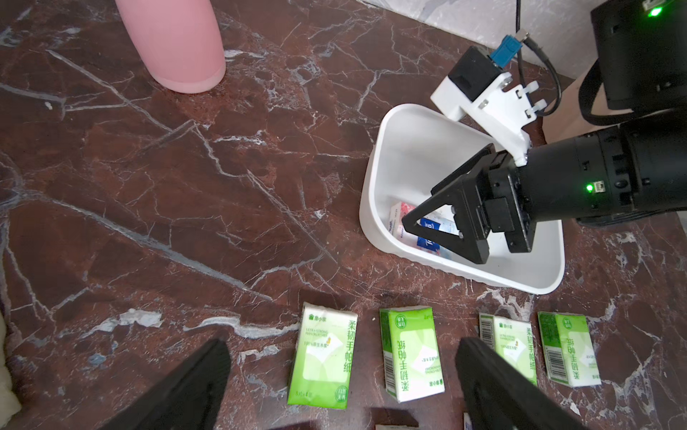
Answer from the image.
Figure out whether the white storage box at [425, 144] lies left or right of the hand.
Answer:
The white storage box at [425, 144]? right.
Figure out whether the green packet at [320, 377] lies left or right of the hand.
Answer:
The green packet at [320, 377]? left.
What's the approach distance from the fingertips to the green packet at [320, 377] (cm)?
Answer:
6.3 cm ahead.
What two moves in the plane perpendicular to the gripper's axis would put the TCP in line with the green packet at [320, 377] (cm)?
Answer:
Shift 1.8 cm left and 12.2 cm down.
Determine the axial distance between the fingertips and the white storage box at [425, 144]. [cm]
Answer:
Around 24.9 cm forward.
